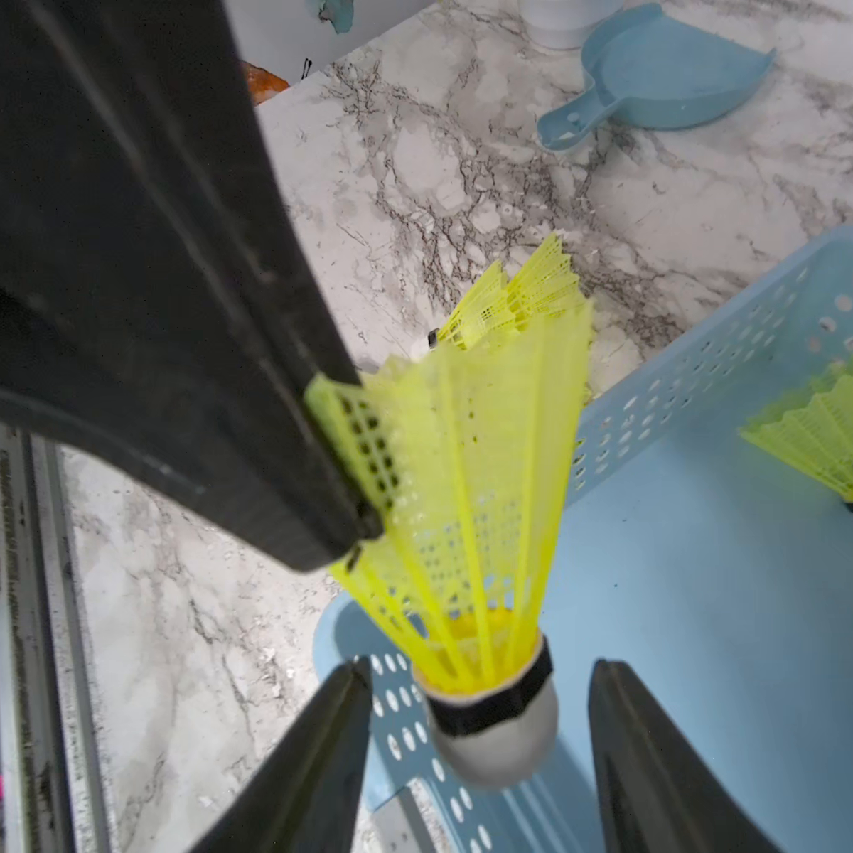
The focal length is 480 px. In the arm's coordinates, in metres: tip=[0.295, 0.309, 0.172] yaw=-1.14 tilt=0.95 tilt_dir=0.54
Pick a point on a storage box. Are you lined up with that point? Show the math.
Storage box: at (704, 384)
Spot straight below the gripper: (470, 696)
Offset right in the image ~ 0.107 m
Offset up in the image ~ 0.138 m
Image right, in the arm's axes = (cos(yaw), sin(yaw)) = (cos(-1.14), sin(-1.14)) = (0.418, -0.909)
Image up, in the arm's axes = (-sin(yaw), cos(yaw)) = (0.909, 0.418)
Move = offset right * image right + offset up * image up = 0.107 * (0.418, -0.909) + 0.138 * (0.909, 0.418) = (0.170, -0.040) m
Target = tip + move = (0.295, 0.309) + (0.170, -0.040) = (0.465, 0.269) m
Distance to move = sqrt(0.170**2 + (-0.040)**2) = 0.175 m
Lined up (within 0.02 m)? 0.175 >= 0.02, so no
